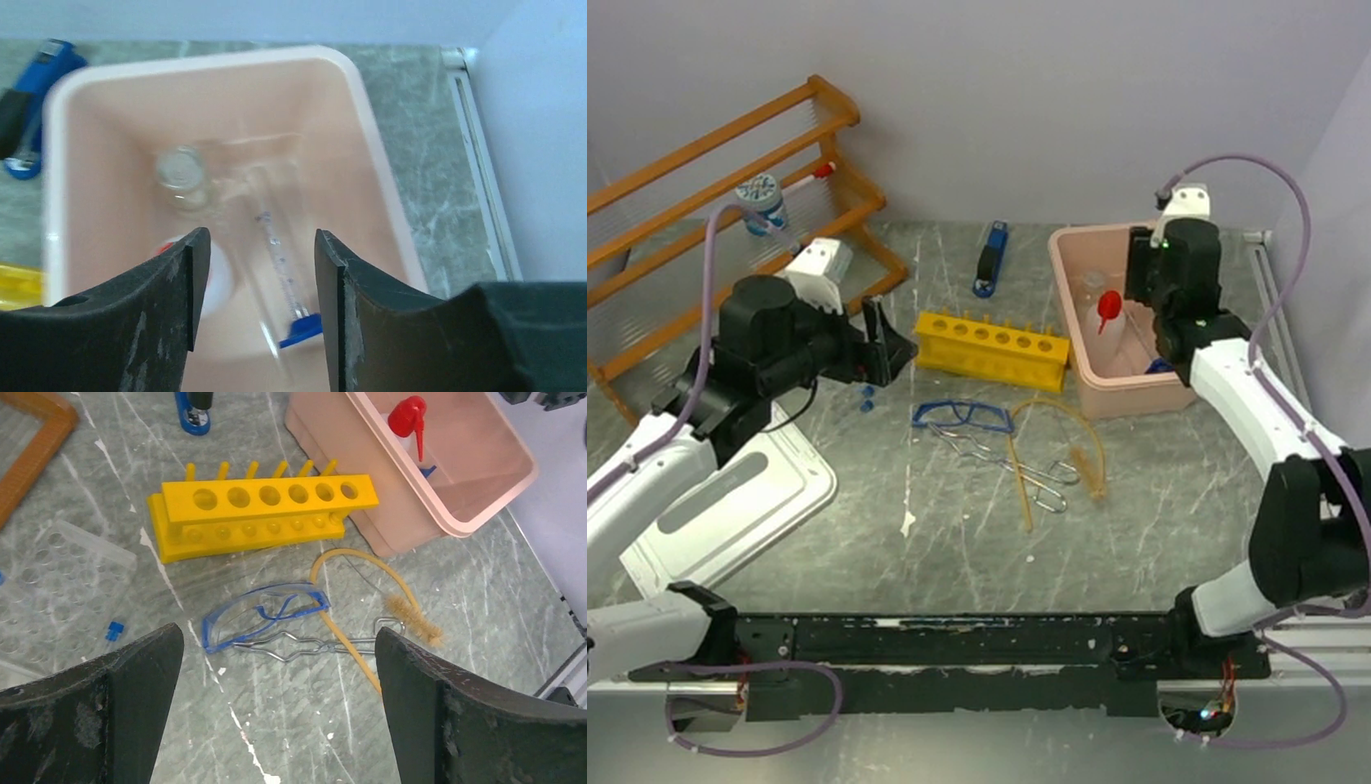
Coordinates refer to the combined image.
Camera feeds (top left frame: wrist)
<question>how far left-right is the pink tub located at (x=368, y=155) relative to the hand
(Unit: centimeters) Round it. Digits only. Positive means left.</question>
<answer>-7</answer>
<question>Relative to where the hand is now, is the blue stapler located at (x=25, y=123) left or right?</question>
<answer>left</answer>
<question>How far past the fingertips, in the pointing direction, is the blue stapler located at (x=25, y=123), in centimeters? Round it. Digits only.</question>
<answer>18</answer>
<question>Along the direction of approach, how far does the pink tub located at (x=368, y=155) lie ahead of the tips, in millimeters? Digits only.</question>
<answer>95</answer>
